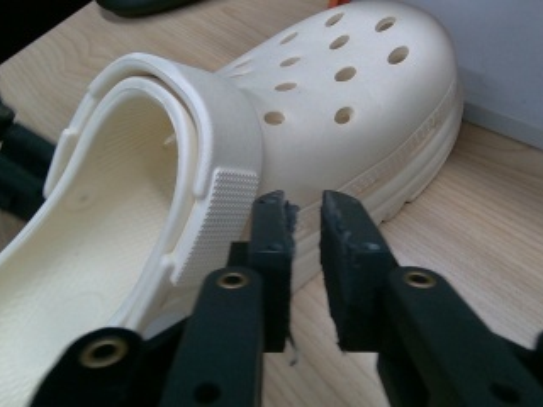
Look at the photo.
what depth is point (491, 78) at

19.3 cm.

Can you tell how far point (377, 58) is from the camera?

I'd estimate 14.1 cm.

Camera distance of point (58, 160)?

It's 15.0 cm away.

From the camera's point of view, is point (304, 158) or point (73, 148) farther away?

The farther one is point (73, 148).

Estimate how far from the lens point (516, 331) is.

The camera is 13.9 cm from point (516, 331).

Would you say point (494, 282) lies more than 26 cm from where the camera is? True or false?

false

